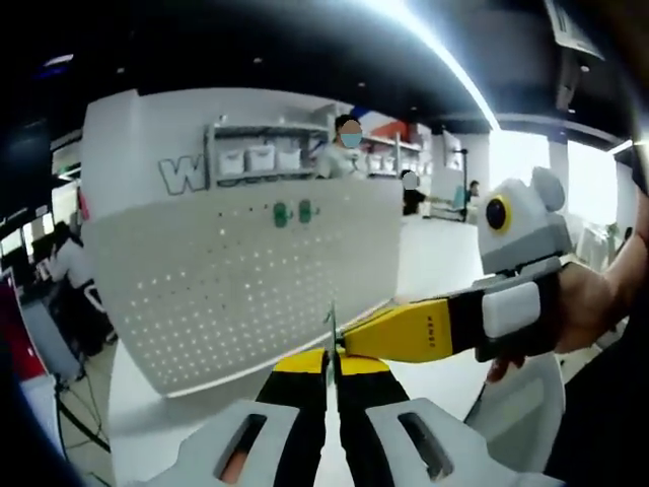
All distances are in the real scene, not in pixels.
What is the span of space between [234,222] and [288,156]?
217.9 centimetres

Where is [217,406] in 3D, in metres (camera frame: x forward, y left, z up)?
(0.294, 0.213, -0.306)

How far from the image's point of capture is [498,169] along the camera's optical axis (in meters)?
3.661

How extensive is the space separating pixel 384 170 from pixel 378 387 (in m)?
3.354

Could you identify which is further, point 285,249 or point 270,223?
point 285,249

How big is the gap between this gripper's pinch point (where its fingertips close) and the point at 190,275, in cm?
26.7

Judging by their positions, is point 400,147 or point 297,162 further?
point 400,147

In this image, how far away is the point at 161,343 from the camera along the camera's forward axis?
26.6 centimetres

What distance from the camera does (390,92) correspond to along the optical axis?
282.4cm

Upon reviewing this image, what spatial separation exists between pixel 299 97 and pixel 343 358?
352.7 cm

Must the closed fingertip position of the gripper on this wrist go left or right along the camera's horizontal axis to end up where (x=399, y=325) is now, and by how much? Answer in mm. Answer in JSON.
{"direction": "right", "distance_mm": 33}

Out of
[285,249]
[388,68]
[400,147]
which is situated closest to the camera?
[285,249]

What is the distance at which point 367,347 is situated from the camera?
0.287 ft

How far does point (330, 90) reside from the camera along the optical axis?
2.712 m

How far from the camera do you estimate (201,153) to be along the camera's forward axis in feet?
7.077

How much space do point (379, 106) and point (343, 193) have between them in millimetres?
3957

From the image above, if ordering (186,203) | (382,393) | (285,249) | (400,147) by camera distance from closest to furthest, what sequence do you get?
(382,393) → (186,203) → (285,249) → (400,147)

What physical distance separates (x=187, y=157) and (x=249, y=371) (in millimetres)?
2655

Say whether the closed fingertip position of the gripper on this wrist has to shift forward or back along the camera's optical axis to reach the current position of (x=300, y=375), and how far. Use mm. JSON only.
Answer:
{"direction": "back", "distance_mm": 46}

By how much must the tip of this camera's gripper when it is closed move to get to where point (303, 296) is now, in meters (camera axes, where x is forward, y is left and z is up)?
(0.313, 0.047, -0.050)

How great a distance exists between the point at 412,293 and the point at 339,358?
2.195 feet

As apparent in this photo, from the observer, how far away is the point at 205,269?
0.301 m

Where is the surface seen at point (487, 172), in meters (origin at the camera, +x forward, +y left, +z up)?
(3.904, -3.836, 1.806)

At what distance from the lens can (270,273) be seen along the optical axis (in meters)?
0.378

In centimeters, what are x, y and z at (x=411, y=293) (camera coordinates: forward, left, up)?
(68.9, -28.6, -15.5)

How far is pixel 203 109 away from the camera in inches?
77.66

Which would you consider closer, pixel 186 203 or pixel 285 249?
pixel 186 203
